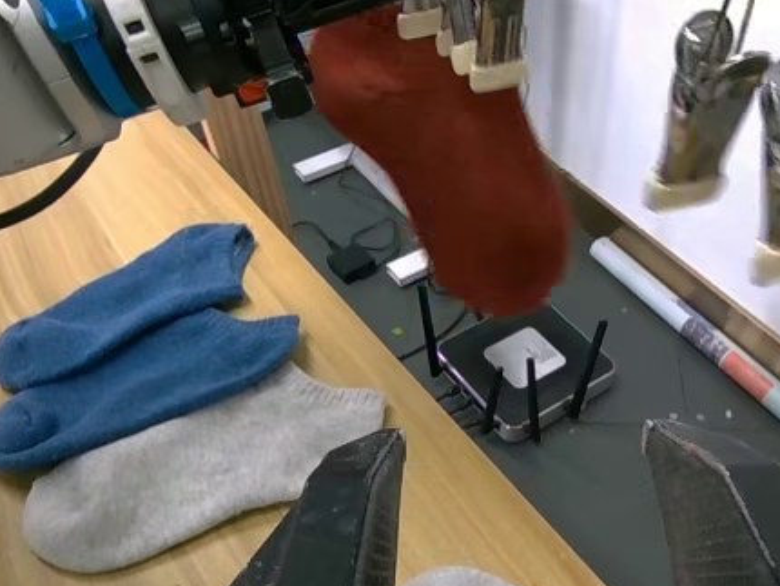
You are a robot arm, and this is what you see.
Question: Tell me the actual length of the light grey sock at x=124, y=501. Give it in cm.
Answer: 19.0cm

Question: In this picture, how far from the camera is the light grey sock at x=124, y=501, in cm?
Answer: 34.8cm

